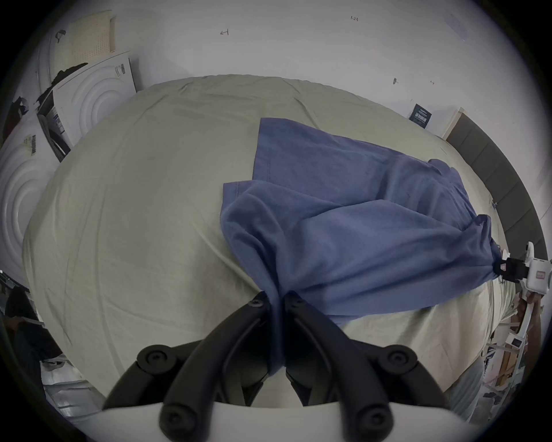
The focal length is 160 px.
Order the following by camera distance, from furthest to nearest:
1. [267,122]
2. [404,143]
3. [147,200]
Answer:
[404,143] → [267,122] → [147,200]

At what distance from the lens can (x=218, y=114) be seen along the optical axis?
0.279 metres

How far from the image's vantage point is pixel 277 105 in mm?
328

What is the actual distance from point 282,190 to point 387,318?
0.188 m

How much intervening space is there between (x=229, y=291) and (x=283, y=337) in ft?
0.215

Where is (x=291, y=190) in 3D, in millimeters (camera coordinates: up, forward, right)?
(35, 179, 17)

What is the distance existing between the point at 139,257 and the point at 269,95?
1.579ft

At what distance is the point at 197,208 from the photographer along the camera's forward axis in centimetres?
16.7

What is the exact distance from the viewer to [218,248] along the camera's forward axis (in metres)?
0.148

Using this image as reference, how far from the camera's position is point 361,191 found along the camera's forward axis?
20.2 cm

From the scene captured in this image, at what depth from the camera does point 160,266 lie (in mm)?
132

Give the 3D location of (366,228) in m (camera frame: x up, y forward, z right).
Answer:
(-0.008, 0.161, 0.099)

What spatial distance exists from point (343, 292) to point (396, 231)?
106 millimetres

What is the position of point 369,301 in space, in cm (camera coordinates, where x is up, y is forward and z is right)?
(-8.0, 13.4, 9.4)

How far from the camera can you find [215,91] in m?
0.378

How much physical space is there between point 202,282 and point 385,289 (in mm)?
183

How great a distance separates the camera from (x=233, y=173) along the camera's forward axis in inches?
7.71

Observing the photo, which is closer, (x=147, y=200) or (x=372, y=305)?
(x=372, y=305)

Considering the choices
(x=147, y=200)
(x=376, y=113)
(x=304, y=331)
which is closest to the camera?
(x=304, y=331)

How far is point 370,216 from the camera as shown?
6.73 inches

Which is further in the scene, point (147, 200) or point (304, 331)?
point (147, 200)

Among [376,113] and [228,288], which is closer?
[228,288]

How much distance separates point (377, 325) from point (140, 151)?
17.10 inches
